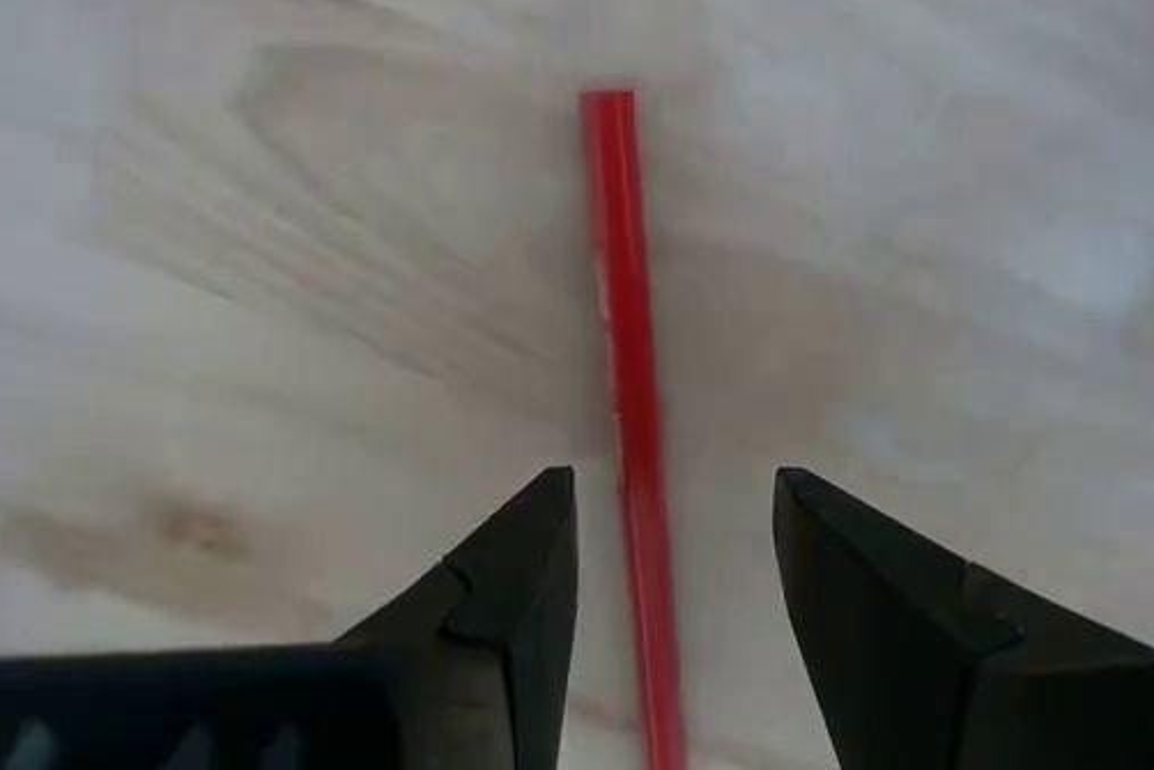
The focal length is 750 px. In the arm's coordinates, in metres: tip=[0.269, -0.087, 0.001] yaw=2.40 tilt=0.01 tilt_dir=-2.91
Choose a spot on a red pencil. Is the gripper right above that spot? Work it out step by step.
Red pencil: pixel (624, 380)
Spot straight below the gripper: (672, 456)
Offset right in the picture: about -0.008 m
Offset up in the picture: about 0.013 m
Picture right, in the arm's axes = (cos(yaw), sin(yaw)) = (cos(2.40), sin(2.40)) = (-0.737, 0.675)
Picture up, in the arm's axes = (-sin(yaw), cos(yaw)) = (-0.675, -0.737)
Move = offset right * picture right + offset up * picture up = -0.008 * (-0.737, 0.675) + 0.013 * (-0.675, -0.737) = (-0.003, -0.015) m
New position = tip + move = (0.269, -0.087) + (-0.003, -0.015) = (0.266, -0.102) m
Length of the move = sqrt((-0.003)^2 + (-0.015)^2) = 0.015 m
Lined up (within 0.02 m)? 0.015 < 0.02, so yes
